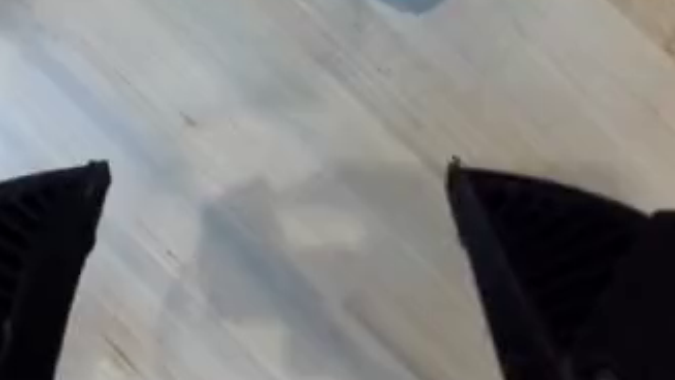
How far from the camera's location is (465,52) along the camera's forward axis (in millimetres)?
427

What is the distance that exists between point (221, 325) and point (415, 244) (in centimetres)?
11.9

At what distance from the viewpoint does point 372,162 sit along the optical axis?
43.1 centimetres

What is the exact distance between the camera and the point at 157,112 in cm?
42.7

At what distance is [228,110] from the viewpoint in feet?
1.401

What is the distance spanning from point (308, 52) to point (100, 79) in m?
0.122

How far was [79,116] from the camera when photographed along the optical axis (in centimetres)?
42.6

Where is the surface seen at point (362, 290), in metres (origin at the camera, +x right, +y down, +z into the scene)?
(0.013, 0.056, 0.436)

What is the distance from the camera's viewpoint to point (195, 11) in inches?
16.64

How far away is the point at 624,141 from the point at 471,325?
13.2cm

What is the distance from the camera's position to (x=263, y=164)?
1.410 feet

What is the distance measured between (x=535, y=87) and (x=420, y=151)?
0.240 feet

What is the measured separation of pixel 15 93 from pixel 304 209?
182 millimetres

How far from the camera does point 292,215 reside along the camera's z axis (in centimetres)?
43.2

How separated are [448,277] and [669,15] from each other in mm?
190

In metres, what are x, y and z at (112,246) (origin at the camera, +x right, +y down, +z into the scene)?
(-0.130, 0.033, 0.432)

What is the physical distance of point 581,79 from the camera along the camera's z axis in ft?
1.408

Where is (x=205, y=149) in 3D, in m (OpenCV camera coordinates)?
(-0.076, -0.023, 0.429)
